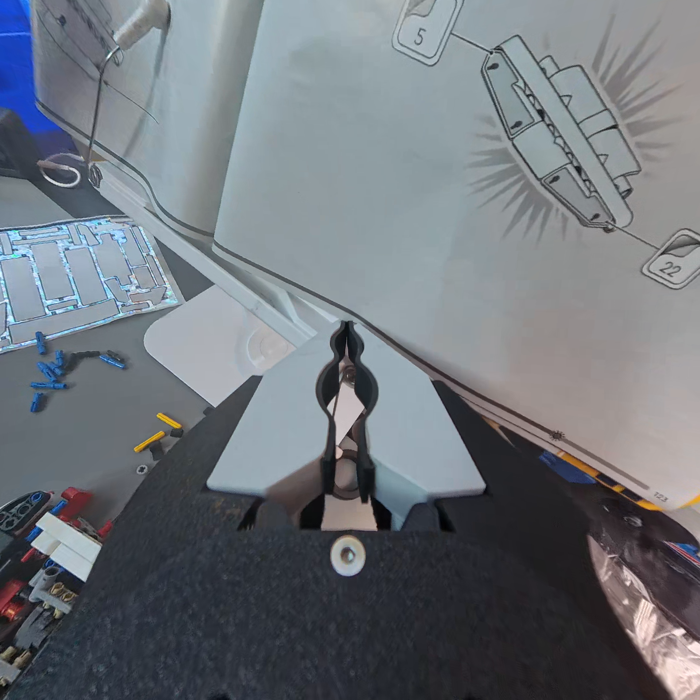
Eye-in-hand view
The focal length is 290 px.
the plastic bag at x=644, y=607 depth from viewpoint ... 9.6 inches
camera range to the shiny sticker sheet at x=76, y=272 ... 12.4 inches
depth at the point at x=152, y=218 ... 6.2 inches
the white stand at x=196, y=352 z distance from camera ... 11.8 inches
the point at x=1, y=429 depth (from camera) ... 9.1 inches
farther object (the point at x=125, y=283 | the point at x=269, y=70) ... the point at x=125, y=283
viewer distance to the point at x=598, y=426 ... 5.0 inches
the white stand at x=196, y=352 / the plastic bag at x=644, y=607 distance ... 17.9 inches
